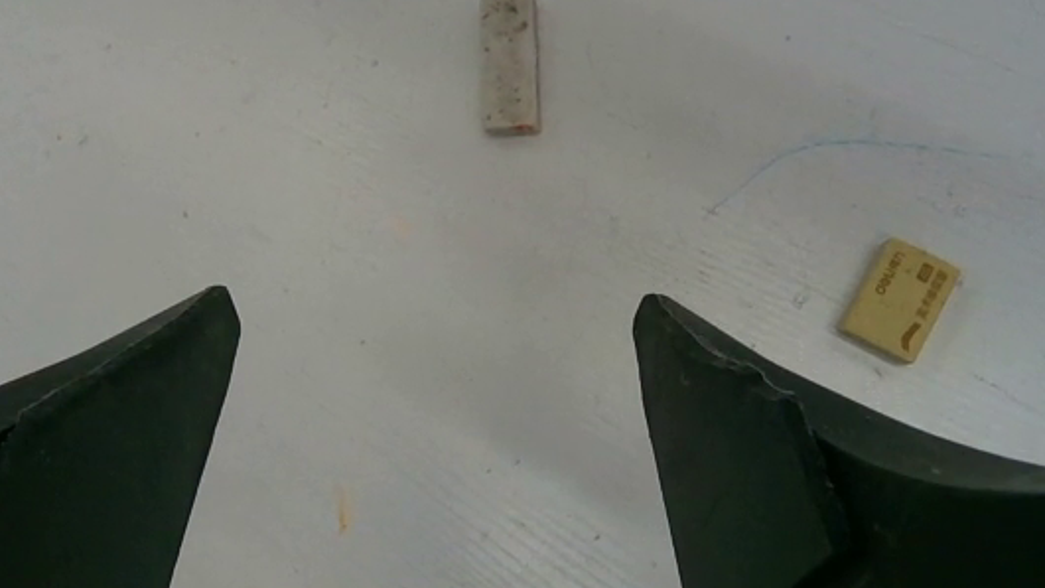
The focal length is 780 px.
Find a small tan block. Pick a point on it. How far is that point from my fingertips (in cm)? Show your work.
Where the fingertips would meet: pixel (433, 312), depth ~ 14.9 cm
Small tan block: pixel (892, 314), depth ~ 23.1 cm
Forward = object depth - fingertip depth = 23.1 - 14.9 = 8.2 cm
Right of the fingertips ~ 13.5 cm
Down from the fingertips ~ 1.0 cm
Total distance = sqrt(forward**2 + right**2 + down**2) = sqrt(8.2**2 + 13.5**2 + 1.0**2) = 15.8 cm
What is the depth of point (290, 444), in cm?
28.4
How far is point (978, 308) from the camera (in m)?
0.24
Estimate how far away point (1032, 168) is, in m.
0.24
